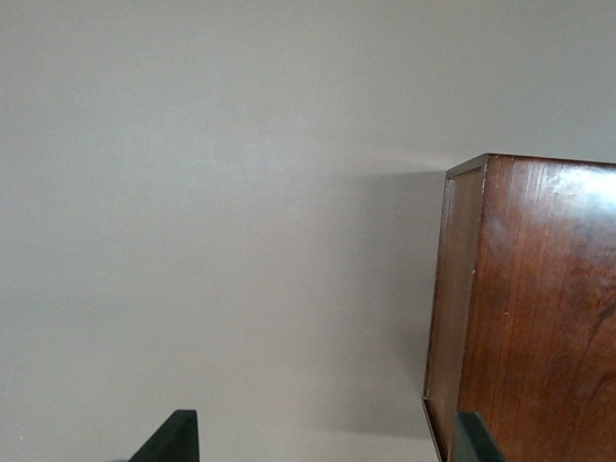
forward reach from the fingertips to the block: 26.5 cm
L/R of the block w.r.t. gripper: right
